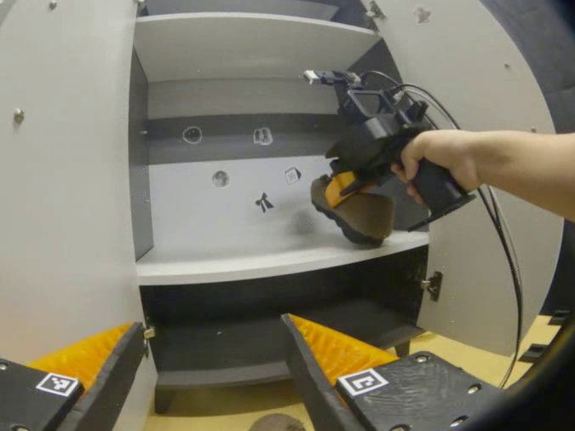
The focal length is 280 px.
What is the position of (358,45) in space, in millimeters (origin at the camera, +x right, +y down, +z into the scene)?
(211, -444, 530)

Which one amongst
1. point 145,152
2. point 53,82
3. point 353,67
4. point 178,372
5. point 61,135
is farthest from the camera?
point 353,67

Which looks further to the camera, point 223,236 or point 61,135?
point 223,236

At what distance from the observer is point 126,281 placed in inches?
11.26

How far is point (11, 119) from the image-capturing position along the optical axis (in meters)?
0.077

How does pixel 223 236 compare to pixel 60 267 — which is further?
pixel 223 236

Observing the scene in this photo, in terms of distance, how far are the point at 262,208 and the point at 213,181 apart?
0.463 feet

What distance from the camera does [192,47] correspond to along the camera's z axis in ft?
1.501

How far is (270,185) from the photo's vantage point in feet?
2.202

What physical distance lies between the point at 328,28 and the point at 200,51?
0.971ft

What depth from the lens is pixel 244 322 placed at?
0.571 m

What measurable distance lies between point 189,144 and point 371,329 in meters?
0.628

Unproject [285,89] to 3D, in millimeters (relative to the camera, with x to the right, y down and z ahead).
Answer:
(16, -387, 677)

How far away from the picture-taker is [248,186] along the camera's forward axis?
0.654 meters

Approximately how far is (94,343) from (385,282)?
2.088 feet

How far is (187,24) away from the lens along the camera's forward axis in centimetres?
37.5

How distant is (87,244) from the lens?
0.605 ft
